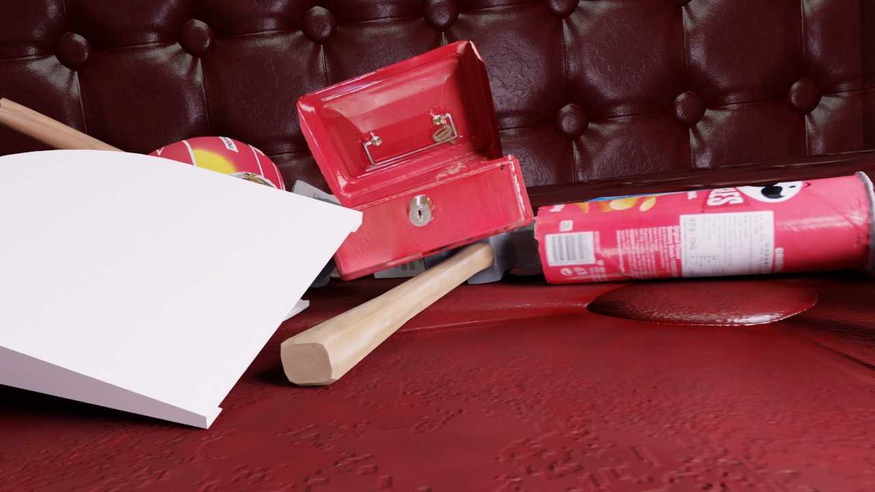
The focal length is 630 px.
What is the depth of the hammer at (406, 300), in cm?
47.2
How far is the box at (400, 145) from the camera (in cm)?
50.9
